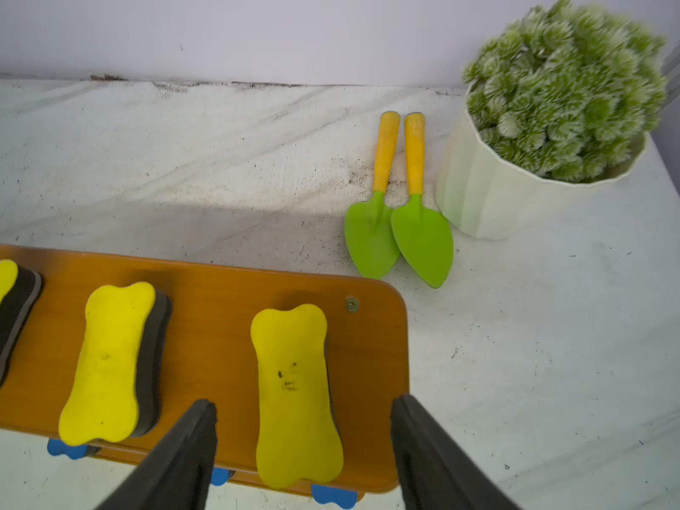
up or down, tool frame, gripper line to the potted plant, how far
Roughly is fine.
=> up by 10cm
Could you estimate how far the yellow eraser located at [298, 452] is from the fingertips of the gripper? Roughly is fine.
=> 4cm
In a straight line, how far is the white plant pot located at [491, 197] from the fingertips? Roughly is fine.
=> 25cm
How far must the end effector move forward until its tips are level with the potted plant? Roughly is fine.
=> 17cm
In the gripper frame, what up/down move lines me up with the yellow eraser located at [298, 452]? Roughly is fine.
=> down by 4cm
